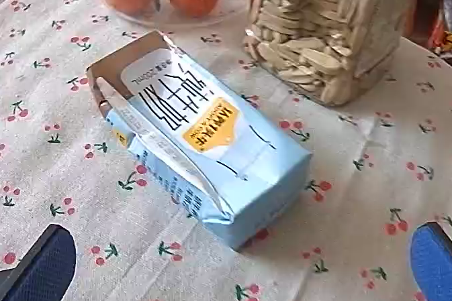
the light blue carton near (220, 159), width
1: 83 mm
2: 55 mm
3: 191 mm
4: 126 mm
2: 55 mm
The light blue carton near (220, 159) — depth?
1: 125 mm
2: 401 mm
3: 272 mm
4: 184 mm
4: 184 mm
